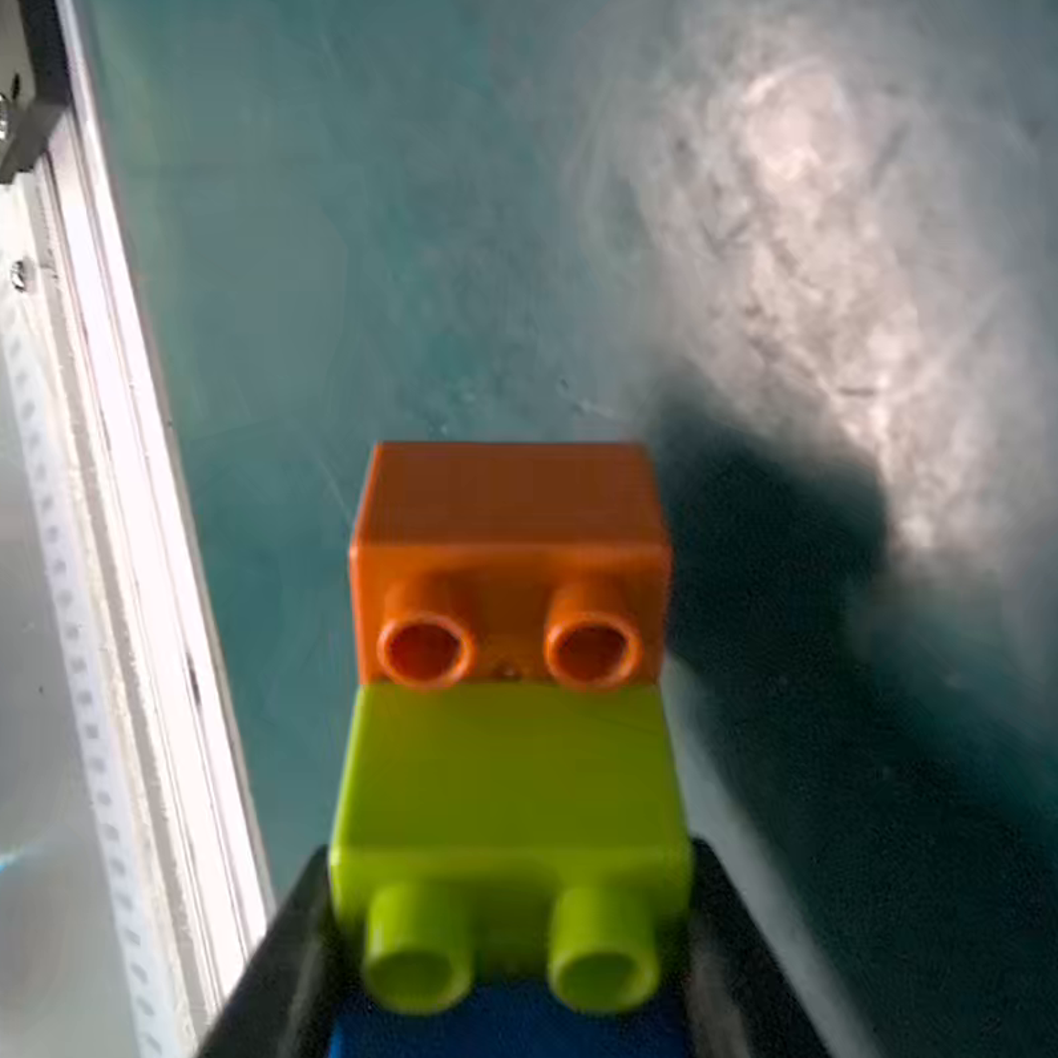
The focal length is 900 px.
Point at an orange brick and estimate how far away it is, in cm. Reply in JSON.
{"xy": [512, 541], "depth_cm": 8.9}
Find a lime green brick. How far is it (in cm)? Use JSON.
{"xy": [512, 852], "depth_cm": 7.6}
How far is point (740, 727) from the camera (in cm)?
11.1
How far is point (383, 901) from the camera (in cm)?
7.6
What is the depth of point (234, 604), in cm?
21.6
